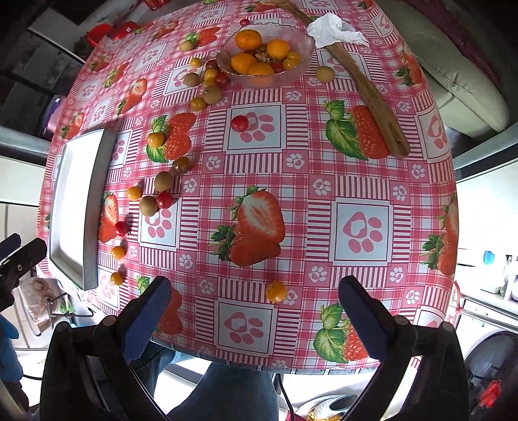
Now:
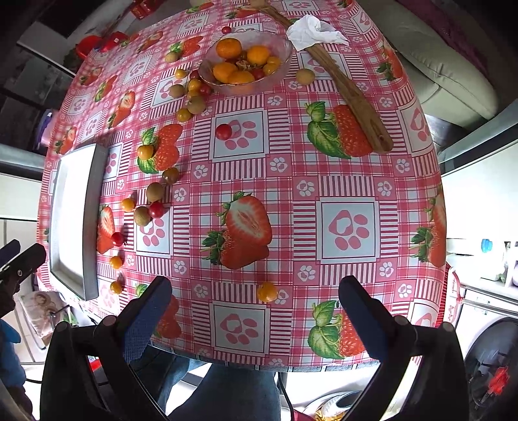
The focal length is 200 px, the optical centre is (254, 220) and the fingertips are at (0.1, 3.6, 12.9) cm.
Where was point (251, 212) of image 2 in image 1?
[264, 208]
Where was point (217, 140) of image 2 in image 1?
[232, 131]
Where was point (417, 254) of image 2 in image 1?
[427, 261]
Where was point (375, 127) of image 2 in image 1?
[393, 130]
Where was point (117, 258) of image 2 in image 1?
[119, 248]
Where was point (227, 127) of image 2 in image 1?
[244, 119]
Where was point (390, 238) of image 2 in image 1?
[402, 244]
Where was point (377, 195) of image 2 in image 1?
[392, 199]
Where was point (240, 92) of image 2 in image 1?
[258, 84]
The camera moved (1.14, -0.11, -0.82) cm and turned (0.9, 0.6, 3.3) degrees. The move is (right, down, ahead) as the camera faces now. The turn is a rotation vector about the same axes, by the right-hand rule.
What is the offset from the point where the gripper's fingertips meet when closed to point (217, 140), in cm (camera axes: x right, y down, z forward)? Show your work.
Match in image 1: (232, 131)
Lens distortion: small
Corrected for the turn = (232, 131) rotated by (-0.9, -0.6, -3.3) degrees = (225, 136)
Parallax in x = 225 - 217 = 8 px, too small to triangulate
Depth ≈ 23.8 cm
Right of the camera ≈ -4.7 cm
Down from the camera ≈ -10.4 cm
Offset = (right, down, depth) - fingertips = (-4.7, -10.4, 23.8) - (0.1, 3.6, 12.9) = (-4.8, -14.0, 10.9) cm
Between the fingers? no
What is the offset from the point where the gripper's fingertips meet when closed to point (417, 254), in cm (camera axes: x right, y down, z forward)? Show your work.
Match in image 1: (427, 261)
Lens distortion: too large to triangulate
Depth ≈ 17.2 cm
Right of the camera ≈ 18.9 cm
Down from the camera ≈ 3.9 cm
Offset = (right, down, depth) - fingertips = (18.9, 3.9, 17.2) - (0.1, 3.6, 12.9) = (18.8, 0.3, 4.3) cm
Between the fingers? no
